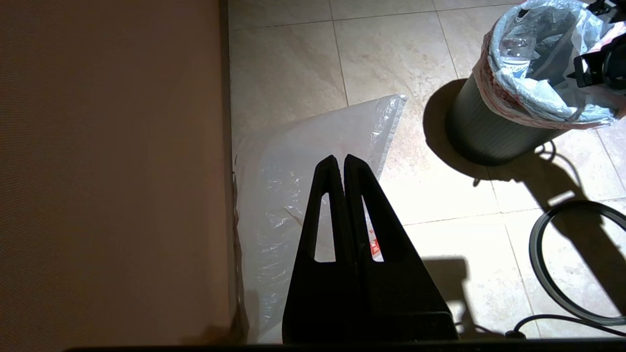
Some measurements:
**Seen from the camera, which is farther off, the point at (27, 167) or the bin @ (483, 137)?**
It would be the bin @ (483, 137).

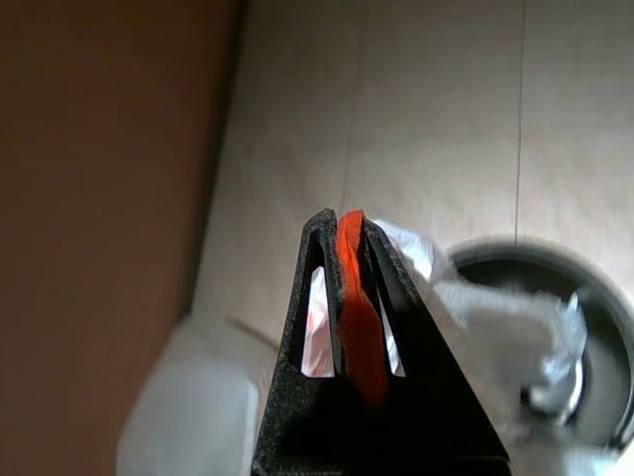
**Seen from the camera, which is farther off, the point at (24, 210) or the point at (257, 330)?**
It would be the point at (257, 330).

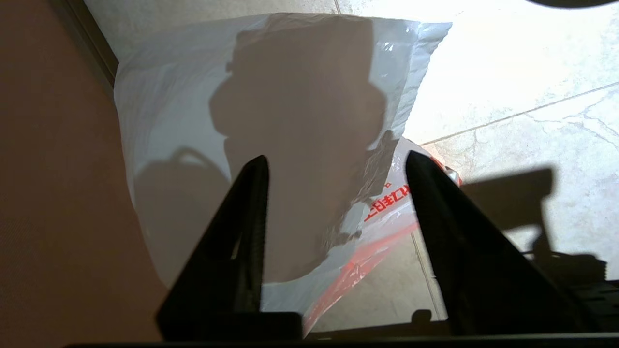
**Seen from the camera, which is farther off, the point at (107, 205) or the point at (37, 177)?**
It would be the point at (107, 205).

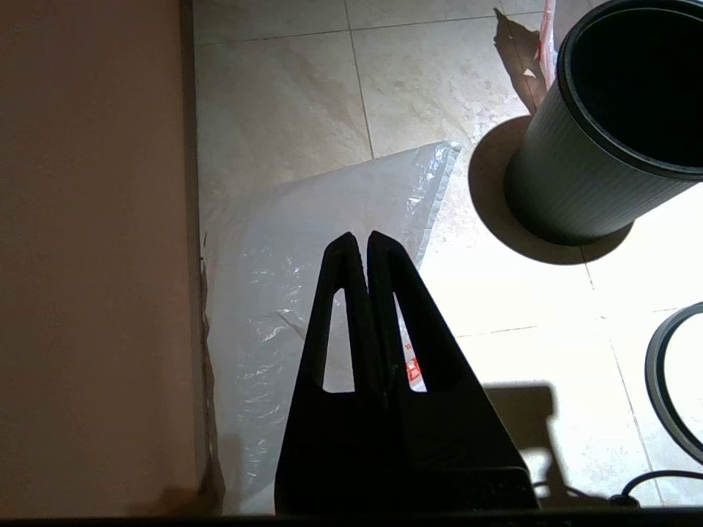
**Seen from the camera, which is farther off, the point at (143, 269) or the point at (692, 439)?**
It would be the point at (692, 439).

